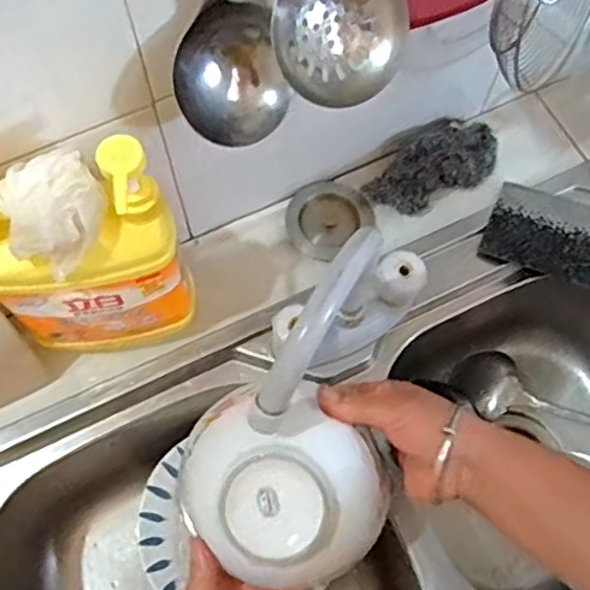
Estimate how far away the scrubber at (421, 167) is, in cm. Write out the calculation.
Edges: (365, 197), (495, 135)
Actual span ≈ 14.1 cm
Span in pixels = sqrt((495 - 365)^2 + (197 - 135)^2) = 144 px
Focal length ≈ 690 px
Distance = focal length * actual span / span in pixels = 690 * 14.1 / 144 = 67.6 cm
